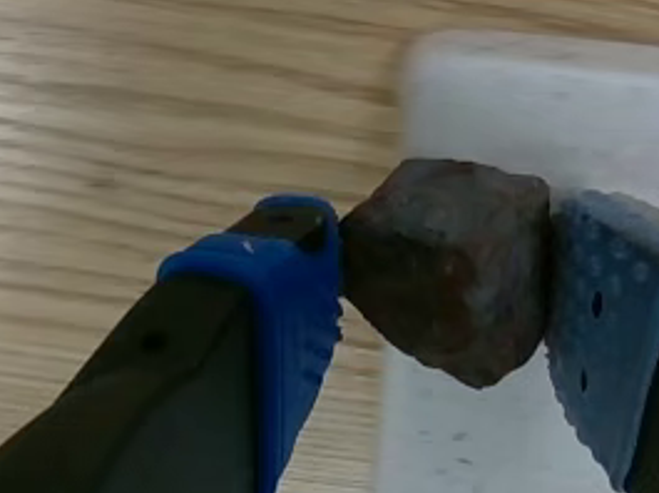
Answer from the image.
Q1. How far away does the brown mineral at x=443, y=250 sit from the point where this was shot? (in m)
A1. around 0.123 m

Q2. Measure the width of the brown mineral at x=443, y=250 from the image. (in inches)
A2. around 1.1 in

